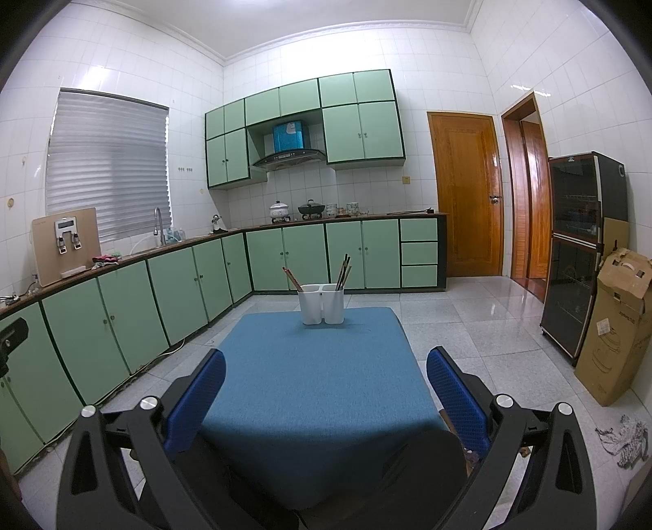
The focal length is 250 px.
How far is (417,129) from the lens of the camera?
2.437m

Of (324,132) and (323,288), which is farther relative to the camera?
(324,132)

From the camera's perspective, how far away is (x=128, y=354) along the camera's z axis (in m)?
1.215

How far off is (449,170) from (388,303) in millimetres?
1743

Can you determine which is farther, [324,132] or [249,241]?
[249,241]

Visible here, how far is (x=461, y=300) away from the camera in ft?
7.005

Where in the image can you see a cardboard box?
(615, 326)

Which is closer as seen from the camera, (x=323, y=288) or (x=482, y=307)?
(x=323, y=288)

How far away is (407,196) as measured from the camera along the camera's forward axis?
2.703 meters

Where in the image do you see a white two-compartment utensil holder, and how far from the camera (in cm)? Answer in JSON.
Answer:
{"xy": [320, 305], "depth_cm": 83.5}

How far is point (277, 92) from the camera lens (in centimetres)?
224.4

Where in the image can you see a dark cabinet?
(577, 252)

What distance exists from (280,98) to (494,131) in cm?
259.6

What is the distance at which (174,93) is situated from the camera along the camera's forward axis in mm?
1925

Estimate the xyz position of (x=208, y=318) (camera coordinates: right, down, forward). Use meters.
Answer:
(-1.062, 0.367, 2.074)

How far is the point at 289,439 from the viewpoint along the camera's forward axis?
0.403 m

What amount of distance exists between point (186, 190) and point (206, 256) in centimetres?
102.1

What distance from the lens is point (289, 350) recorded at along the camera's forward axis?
707mm

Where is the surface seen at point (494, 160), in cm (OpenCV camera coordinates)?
(204.2, -142.5, 229.1)

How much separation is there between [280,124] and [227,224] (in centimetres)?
152.0
